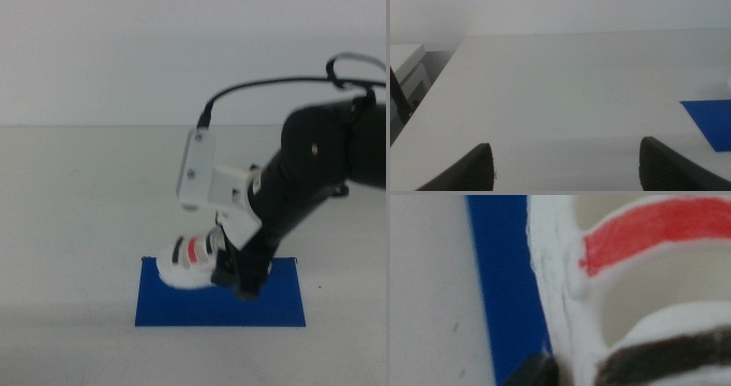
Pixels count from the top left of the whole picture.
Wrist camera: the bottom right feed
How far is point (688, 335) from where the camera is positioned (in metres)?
0.081

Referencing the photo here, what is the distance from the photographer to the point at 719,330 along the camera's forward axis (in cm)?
8.1

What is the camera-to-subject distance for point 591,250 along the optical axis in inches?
3.66

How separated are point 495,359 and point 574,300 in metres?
0.098

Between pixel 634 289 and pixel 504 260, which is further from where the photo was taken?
pixel 504 260

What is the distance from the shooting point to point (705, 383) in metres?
0.080

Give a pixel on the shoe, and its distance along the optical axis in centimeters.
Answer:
[687,253], 8.9 centimeters

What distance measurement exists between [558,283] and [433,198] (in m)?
0.091

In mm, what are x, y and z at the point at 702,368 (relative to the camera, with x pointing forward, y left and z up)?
(79, -19, -11)

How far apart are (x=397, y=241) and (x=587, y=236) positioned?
106 millimetres

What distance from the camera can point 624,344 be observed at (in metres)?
0.084

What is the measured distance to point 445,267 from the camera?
0.187m

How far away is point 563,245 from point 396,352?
4.04 inches

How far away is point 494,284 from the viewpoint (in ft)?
0.614

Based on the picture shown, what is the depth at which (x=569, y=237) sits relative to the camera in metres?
0.098

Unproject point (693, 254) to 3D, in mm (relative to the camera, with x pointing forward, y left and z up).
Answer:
(89, -20, 5)

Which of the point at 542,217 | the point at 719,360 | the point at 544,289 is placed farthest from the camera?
the point at 544,289

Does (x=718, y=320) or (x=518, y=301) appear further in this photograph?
(x=518, y=301)
